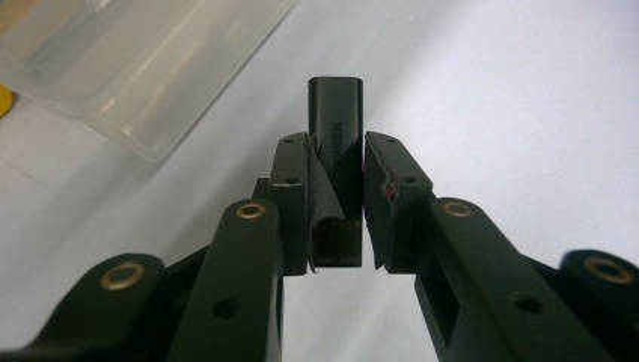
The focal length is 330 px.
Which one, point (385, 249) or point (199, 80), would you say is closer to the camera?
point (385, 249)

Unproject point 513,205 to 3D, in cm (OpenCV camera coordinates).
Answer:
(9.9, 1.3, 16.6)

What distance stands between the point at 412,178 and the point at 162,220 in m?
0.118

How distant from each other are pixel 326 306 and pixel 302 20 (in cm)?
14.7

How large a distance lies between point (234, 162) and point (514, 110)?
151mm

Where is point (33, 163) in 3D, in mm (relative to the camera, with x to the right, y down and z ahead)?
(-130, -8, 148)

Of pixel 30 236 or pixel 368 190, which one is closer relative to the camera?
pixel 368 190

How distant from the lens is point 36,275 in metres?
0.139

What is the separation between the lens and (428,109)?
0.172m

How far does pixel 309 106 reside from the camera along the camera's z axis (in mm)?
98

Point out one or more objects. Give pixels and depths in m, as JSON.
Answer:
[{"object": "small black adapter", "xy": [336, 128], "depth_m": 0.097}]

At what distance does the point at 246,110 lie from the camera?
0.163 metres

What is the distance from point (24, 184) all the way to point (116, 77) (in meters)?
0.063

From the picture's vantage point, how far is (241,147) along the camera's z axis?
0.159 m

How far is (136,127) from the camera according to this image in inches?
6.13

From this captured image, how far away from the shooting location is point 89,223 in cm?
14.5

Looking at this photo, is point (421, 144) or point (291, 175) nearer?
point (291, 175)

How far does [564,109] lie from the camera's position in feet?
0.592
